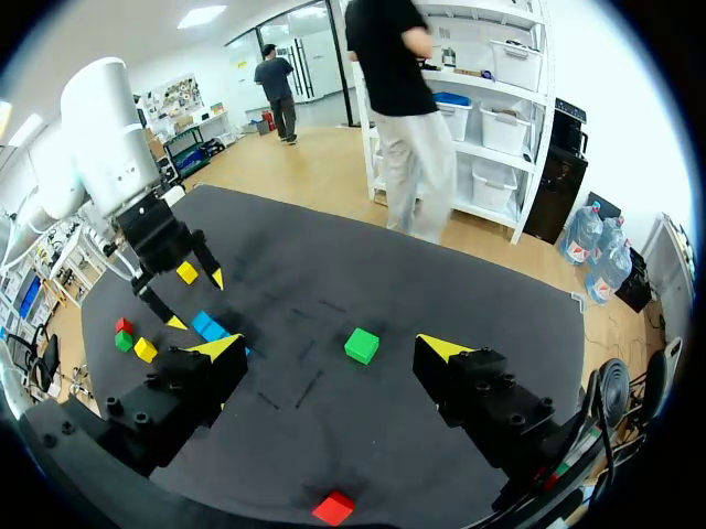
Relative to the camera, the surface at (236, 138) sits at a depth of 3549 millimeters.
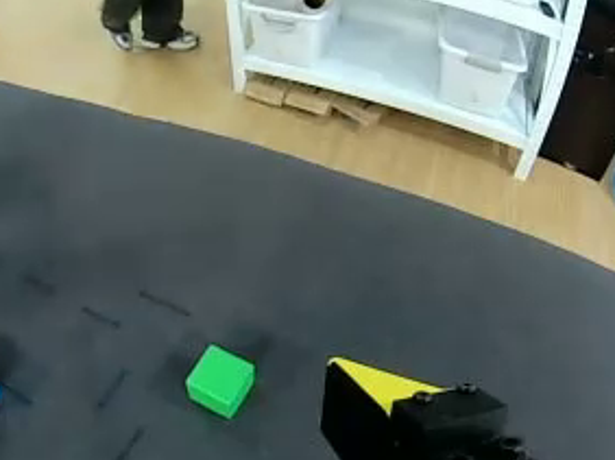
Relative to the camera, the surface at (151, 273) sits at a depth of 335 millimeters.
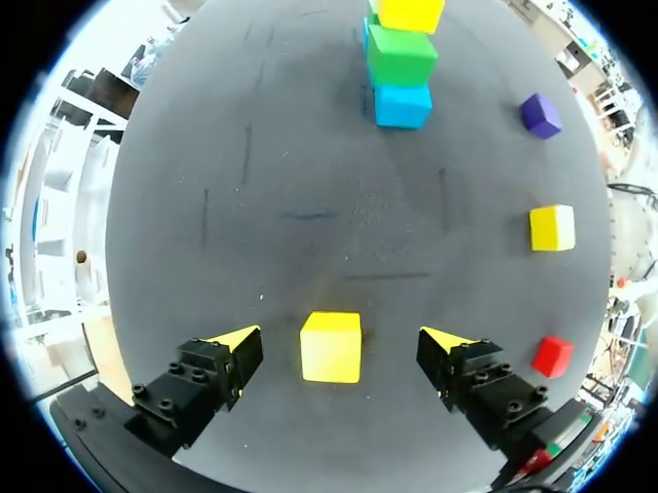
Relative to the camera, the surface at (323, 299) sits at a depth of 127 millimeters.
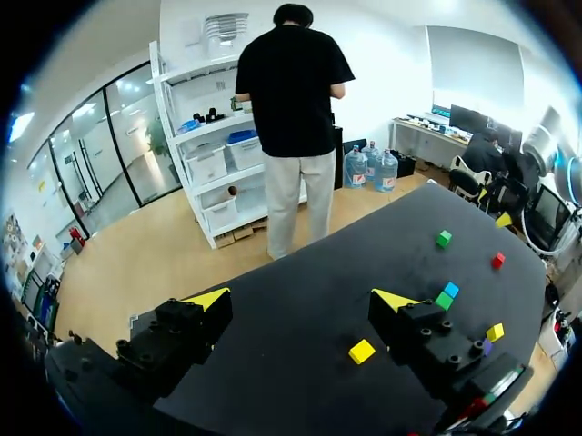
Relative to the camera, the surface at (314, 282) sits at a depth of 386 millimeters.
